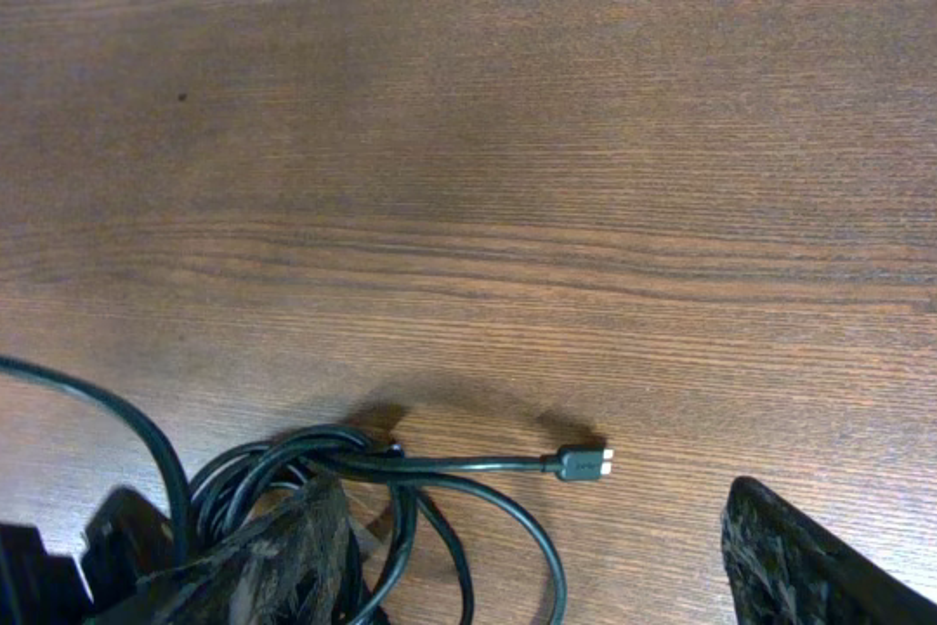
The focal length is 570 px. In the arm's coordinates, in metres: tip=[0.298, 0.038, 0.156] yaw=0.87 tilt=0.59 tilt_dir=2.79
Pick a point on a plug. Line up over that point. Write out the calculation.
Plug: at (580, 460)
Where the gripper would land: (619, 433)
Gap right in the image ≈ -0.015 m
Gap up in the image ≈ -0.011 m
Image right, in the arm's axes = (cos(yaw), sin(yaw)) = (cos(0.87), sin(0.87)) = (0.645, 0.764)
Image up, in the arm's axes = (-sin(yaw), cos(yaw)) = (-0.764, 0.645)
Move = gap right · image right + gap up · image up = -0.015 · (0.645, 0.764) + (-0.011) · (-0.764, 0.645) = (-0.001, -0.019) m
Target = tip + move = (0.298, 0.038) + (-0.001, -0.019) = (0.297, 0.019) m
Length of the move = √((-0.001)² + (-0.019)²) = 0.019 m
Lined up already (within 0.02 m)? 0.019 < 0.02, so yes
